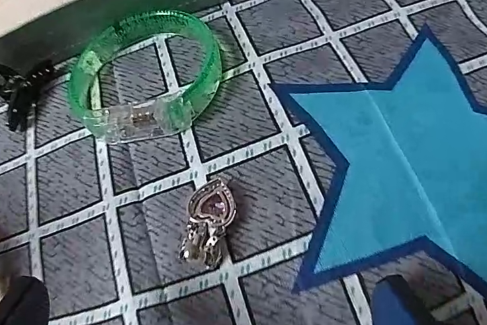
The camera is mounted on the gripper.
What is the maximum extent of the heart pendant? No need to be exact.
3 cm
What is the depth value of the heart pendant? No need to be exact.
15 cm
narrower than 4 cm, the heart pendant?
Yes
